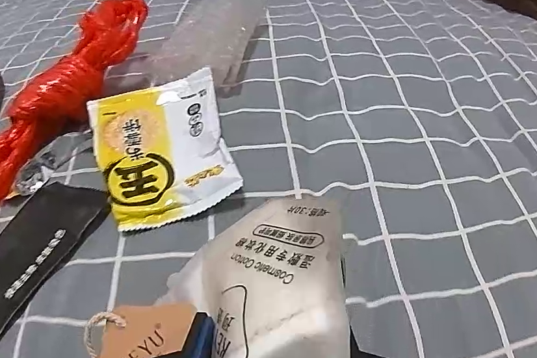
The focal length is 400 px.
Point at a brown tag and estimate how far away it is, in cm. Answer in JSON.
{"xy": [157, 330], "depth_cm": 12.4}
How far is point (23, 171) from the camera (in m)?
0.227
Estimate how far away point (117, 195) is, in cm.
21.6
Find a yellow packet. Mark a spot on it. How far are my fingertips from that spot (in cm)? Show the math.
Where the fingertips would meet: pixel (276, 338), depth ≈ 12.9 cm
Yellow packet: pixel (164, 160), depth ≈ 23.6 cm
Ahead = object depth − fingertip depth = 23.6 − 12.9 = 10.7 cm
Right of the fingertips ≈ -6.7 cm
Down from the fingertips ≈ -7.8 cm
Total distance = √(ahead² + right² + down²) = √(10.7² + (-6.7)² + (-7.8)²) = 14.8 cm
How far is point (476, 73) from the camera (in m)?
0.311
